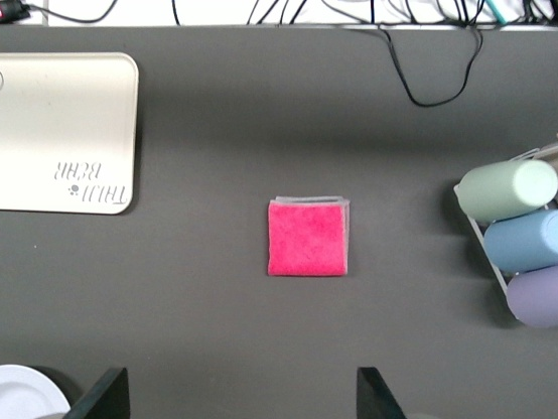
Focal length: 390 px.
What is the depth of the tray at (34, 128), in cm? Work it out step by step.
Actual span ≈ 27.1 cm
Edges: (37, 53), (37, 210)
Apparent span = 210 - 53 = 157 px
Depth = focal length × actual span / apparent span = 390 × 27.1 / 157 = 67.3 cm
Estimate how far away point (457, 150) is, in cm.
59.2
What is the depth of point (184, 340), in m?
0.637
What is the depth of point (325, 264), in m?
0.591
